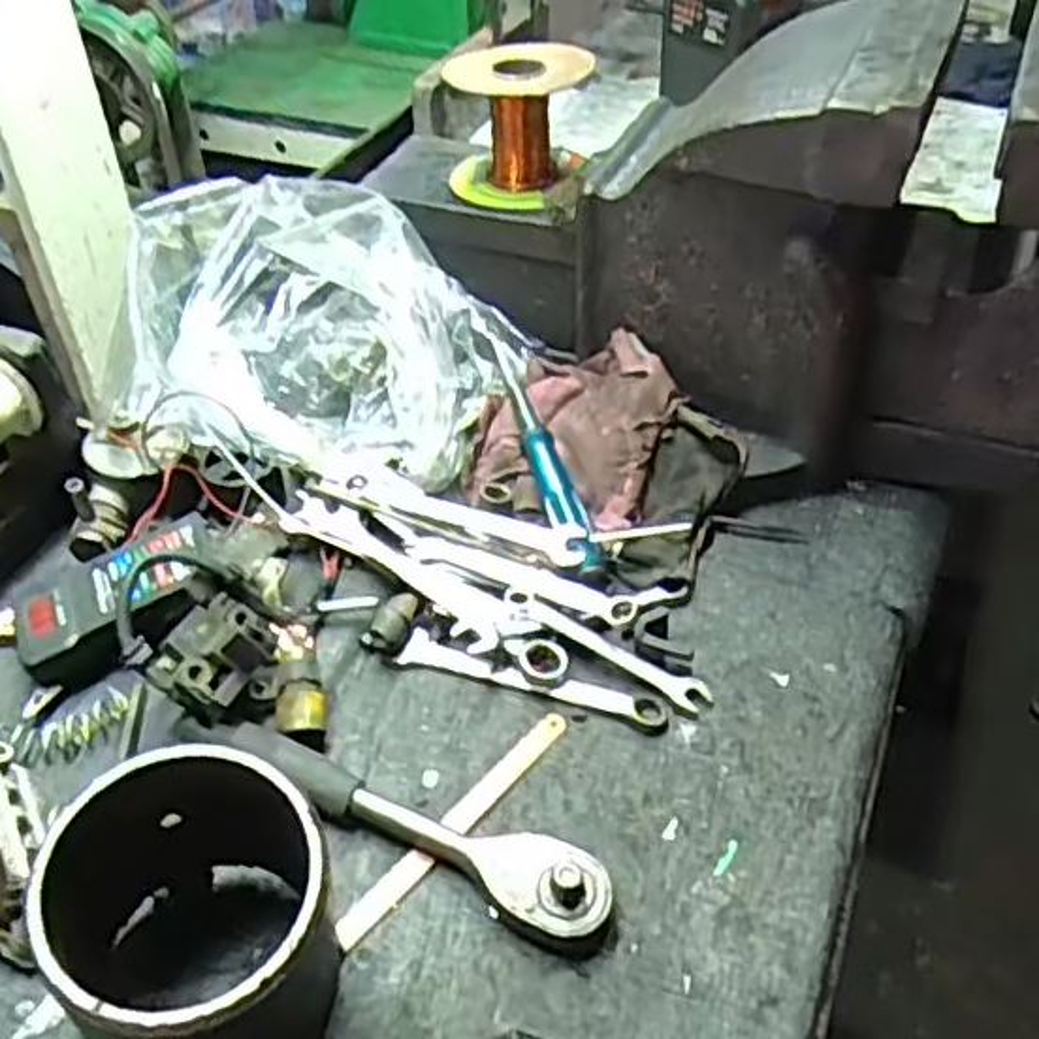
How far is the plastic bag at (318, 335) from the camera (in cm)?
73.3
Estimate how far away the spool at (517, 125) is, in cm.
70.6
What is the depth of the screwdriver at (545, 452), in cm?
67.2
